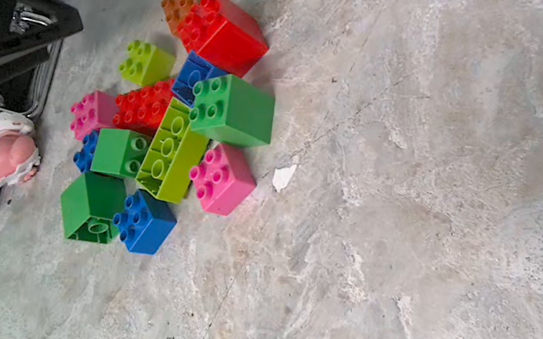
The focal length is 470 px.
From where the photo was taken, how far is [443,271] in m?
0.224

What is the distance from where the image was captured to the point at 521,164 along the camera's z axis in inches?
8.26

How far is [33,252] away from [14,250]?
0.035m

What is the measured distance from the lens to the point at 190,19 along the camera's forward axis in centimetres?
35.3

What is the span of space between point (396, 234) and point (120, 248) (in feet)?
0.800

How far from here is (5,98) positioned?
0.572 metres

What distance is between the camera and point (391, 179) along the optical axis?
0.847ft

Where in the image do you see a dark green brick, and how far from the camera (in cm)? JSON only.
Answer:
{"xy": [233, 111], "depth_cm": 31.3}

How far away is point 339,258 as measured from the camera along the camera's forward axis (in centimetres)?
26.9

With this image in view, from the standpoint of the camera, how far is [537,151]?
8.11 inches

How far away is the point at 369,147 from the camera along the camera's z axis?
0.900 feet

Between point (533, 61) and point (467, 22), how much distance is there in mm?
47

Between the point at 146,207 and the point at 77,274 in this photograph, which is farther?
the point at 77,274

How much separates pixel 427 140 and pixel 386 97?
0.131 feet

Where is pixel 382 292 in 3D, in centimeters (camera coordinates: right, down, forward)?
(6.1, 6.2, 24.5)

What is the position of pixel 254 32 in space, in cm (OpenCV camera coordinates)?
(-0.7, -9.0, 35.1)

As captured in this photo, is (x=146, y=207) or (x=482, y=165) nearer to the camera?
(x=482, y=165)

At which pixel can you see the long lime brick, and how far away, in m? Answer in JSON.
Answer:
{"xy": [169, 150], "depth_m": 0.379}

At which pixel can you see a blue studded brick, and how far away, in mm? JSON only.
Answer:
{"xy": [145, 221], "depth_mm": 370}

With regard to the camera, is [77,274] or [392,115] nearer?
[392,115]
